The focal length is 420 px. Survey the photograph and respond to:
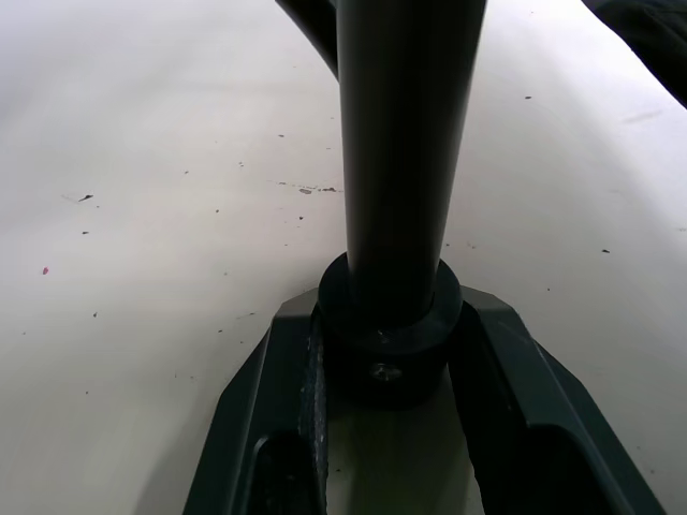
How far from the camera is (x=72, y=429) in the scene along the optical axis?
0.287 feet

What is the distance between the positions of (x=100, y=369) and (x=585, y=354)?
0.111 metres

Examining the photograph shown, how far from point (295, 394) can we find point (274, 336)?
13 mm

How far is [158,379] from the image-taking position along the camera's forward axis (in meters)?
0.095

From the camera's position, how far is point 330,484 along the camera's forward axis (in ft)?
0.264

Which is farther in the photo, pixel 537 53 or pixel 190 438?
pixel 537 53

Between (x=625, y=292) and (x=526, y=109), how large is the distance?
0.106 metres

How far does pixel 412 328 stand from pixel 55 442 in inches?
2.98

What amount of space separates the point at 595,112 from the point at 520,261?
111mm

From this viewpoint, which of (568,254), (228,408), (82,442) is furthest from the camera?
(568,254)

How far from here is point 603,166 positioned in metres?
0.156

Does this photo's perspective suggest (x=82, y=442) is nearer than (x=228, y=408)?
No

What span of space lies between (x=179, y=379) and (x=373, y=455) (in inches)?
1.77

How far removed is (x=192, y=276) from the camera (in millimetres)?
116

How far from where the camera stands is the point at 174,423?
8.8 cm

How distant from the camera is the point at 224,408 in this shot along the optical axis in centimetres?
6.4

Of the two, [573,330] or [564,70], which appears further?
[564,70]

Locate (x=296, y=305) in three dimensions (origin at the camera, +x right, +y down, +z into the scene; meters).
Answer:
(-0.009, 0.009, 0.082)

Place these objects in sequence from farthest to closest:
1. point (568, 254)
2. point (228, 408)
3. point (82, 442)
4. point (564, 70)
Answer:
point (564, 70) > point (568, 254) > point (82, 442) > point (228, 408)

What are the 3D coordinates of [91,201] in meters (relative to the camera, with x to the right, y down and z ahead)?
(-0.083, -0.019, 0.140)

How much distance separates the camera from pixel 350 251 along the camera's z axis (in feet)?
0.235

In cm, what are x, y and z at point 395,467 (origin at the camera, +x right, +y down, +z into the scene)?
(1.0, 4.0, 8.2)

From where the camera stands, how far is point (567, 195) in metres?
0.144
